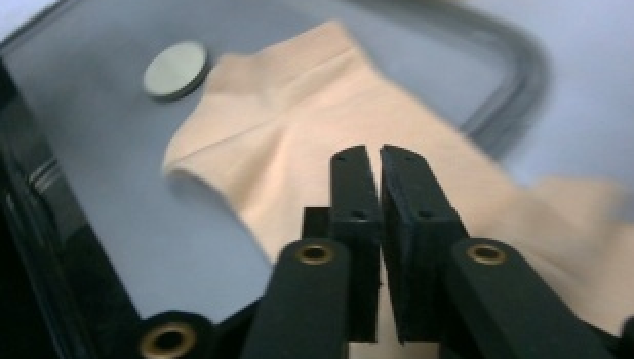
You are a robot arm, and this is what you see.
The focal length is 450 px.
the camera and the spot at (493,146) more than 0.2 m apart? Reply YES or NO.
NO
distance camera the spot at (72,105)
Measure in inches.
~10 in
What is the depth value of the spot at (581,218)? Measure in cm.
~11 cm
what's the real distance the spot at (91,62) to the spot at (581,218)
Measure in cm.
~26 cm
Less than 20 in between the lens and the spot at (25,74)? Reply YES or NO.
YES
